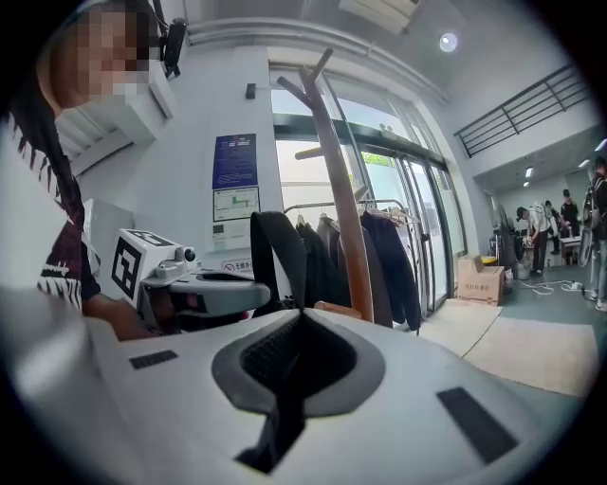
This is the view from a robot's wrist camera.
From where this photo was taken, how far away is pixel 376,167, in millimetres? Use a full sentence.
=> From where the picture was taken, pixel 376,167 is about 1598 mm away.
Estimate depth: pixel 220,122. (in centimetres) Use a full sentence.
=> From the lens, pixel 220,122 is about 84.8 cm away.
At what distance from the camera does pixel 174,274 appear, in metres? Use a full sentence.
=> Measured from the camera, pixel 174,274 is 0.131 m away.
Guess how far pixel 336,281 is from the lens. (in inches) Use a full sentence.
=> Pixel 336,281 is at a depth of 24.4 in.
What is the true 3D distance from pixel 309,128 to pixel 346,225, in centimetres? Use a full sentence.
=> A straight line from pixel 309,128 to pixel 346,225 would be 164.5 cm long.
